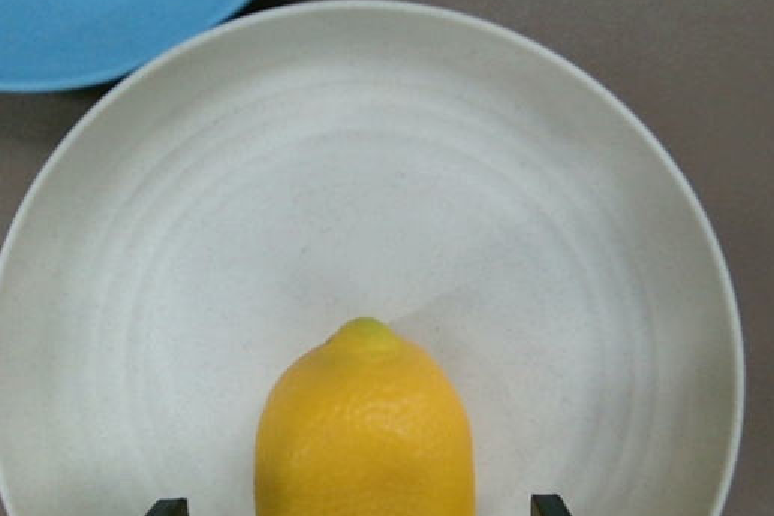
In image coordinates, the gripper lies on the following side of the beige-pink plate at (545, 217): left.
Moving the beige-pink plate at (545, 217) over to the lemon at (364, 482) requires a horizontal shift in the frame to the left.
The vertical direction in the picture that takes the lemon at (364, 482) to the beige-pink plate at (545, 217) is up.
